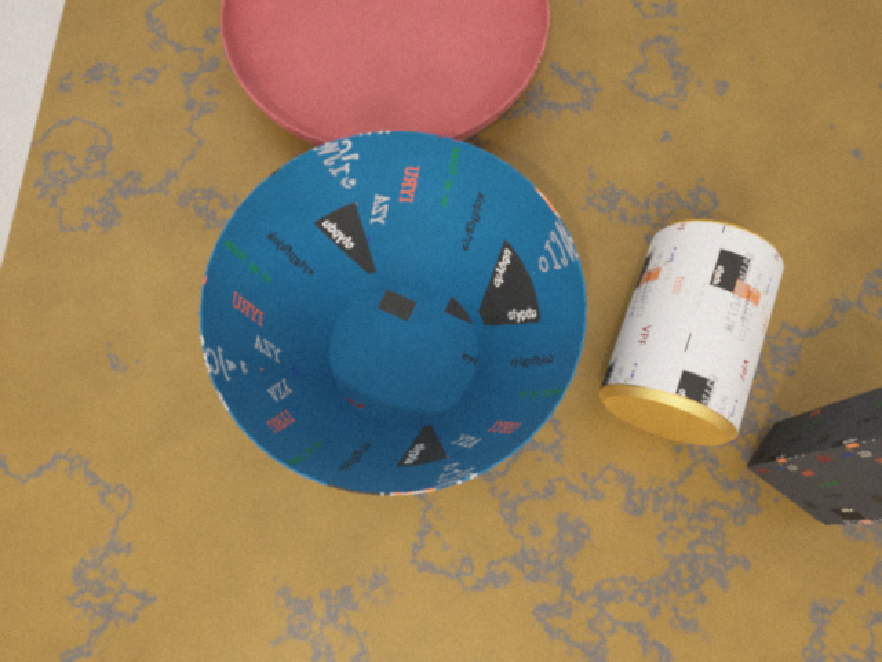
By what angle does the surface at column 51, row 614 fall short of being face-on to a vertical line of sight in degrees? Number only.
0

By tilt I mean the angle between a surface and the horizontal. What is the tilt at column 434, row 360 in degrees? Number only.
0

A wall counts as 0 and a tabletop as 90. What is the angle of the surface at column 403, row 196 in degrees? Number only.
27

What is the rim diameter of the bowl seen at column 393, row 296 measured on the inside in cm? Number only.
18.4

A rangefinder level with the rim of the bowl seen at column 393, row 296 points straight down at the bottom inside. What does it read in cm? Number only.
9.2

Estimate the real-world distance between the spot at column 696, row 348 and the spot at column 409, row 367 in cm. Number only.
16.4

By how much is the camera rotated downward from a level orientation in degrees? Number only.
73

